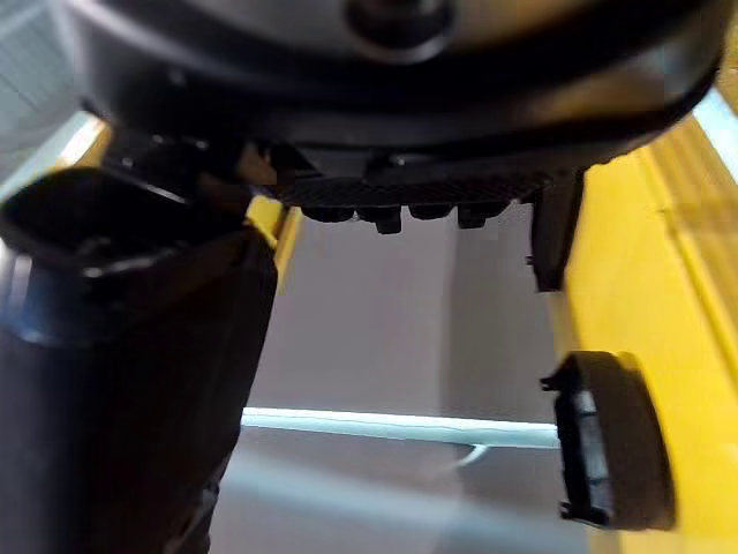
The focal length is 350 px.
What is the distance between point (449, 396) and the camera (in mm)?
632

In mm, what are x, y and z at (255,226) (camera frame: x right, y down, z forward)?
(-24, -12, 70)

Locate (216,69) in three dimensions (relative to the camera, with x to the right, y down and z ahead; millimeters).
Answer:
(-21, -27, 44)

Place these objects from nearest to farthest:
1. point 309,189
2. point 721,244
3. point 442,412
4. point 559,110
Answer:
point 559,110, point 309,189, point 721,244, point 442,412

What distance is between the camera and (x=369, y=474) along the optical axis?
58.9 cm

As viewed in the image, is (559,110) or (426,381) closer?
(559,110)

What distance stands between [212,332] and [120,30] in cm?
4.5

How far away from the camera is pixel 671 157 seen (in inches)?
8.67

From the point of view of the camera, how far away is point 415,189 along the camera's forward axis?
6.7 cm

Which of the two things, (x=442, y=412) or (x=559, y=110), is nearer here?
(x=559, y=110)

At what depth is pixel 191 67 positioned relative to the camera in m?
0.04

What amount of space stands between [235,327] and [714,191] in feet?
0.81

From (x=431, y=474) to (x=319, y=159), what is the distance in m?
0.62

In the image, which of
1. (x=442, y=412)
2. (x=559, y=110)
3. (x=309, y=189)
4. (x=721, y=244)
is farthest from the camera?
(x=442, y=412)

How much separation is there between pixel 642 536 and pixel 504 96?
0.37 m

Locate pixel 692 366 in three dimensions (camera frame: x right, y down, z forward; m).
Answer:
(0.180, 0.046, 0.199)

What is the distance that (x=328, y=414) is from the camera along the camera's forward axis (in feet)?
2.13

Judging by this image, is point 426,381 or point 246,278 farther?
point 426,381

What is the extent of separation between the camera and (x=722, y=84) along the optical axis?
215mm

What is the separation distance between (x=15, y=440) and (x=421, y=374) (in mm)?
643

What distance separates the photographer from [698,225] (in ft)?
0.63

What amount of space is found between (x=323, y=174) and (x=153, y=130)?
1.05 inches

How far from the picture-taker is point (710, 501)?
17.9cm
